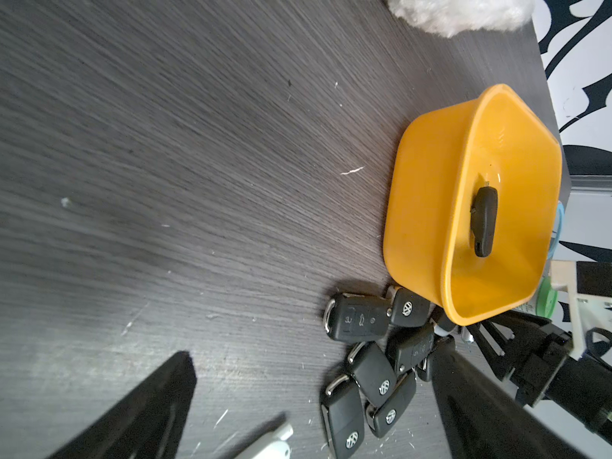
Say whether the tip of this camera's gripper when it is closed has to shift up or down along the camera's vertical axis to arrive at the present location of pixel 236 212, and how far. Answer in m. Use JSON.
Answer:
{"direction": "up", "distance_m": 0.057}

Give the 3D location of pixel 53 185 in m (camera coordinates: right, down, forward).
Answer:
(-0.101, -0.017, 0.104)

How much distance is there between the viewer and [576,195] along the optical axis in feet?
2.062

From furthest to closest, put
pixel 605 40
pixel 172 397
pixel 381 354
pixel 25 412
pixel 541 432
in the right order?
pixel 605 40 > pixel 381 354 > pixel 25 412 > pixel 172 397 > pixel 541 432

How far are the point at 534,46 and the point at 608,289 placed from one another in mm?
346

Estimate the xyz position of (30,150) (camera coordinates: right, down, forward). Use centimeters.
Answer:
(-10.5, -2.8, 9.9)

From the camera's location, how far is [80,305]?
11.5cm

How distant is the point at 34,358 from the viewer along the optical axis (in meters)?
0.109

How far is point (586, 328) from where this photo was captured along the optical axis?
0.245 metres

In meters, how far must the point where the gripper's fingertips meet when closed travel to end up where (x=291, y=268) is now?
0.083

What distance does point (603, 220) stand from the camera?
1.904ft

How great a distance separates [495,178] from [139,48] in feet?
1.215

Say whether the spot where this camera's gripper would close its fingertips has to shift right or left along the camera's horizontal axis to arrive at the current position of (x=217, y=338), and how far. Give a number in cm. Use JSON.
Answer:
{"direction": "left", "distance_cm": 5.3}

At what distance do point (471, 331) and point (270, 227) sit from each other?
29.4cm

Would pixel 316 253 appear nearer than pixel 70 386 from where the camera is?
No

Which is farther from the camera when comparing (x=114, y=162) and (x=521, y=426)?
(x=114, y=162)

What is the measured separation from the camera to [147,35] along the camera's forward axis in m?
0.113

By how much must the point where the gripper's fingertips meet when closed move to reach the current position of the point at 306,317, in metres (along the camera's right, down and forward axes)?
(-0.001, 0.012, 0.093)

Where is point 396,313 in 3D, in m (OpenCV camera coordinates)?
(0.080, 0.069, 0.226)

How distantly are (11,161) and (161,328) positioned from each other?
88 mm

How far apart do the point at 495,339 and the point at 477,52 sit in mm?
319

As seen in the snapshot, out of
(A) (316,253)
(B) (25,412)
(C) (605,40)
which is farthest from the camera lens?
(C) (605,40)

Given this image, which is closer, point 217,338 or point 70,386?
point 70,386

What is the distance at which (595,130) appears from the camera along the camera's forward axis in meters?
0.514

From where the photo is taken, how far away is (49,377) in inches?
4.43

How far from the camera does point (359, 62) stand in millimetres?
182

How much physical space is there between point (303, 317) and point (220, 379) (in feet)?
0.210
